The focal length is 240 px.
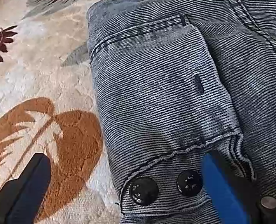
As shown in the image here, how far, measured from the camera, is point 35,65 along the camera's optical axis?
23.7 cm

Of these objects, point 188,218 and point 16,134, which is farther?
point 16,134

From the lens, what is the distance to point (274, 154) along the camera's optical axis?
119 millimetres

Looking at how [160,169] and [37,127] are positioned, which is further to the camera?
[37,127]

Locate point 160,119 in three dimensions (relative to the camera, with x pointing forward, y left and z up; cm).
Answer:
(13.4, -1.2, -0.4)

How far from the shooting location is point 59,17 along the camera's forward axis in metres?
0.289

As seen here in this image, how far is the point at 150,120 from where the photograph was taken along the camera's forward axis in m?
0.135

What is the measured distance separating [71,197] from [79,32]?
0.188 meters

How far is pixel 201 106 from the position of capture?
0.133 metres

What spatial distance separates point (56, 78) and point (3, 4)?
0.970 feet

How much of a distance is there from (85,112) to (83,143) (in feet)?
0.095

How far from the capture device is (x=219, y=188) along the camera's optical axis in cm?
9.4

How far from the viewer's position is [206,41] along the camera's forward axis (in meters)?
0.145

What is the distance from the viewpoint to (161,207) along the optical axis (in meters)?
0.115

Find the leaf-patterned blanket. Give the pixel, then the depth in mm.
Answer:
[1, 75], 238 mm

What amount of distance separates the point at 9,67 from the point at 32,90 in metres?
0.065

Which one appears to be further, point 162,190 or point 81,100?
point 81,100

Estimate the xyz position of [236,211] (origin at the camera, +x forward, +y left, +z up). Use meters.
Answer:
(0.076, -0.036, -0.037)
